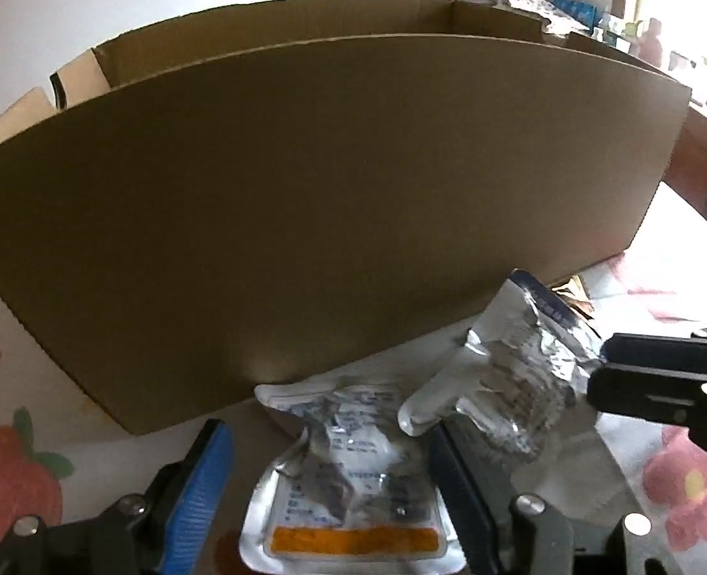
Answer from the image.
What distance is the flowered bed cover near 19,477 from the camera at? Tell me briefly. Looks like 11.1cm.
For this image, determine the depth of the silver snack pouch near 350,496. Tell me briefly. 10.3cm, roughly.
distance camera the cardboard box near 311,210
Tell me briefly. That's 9.6cm.
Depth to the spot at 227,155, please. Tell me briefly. Close to 7.6cm.
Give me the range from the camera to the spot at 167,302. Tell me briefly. 9.5cm, roughly.
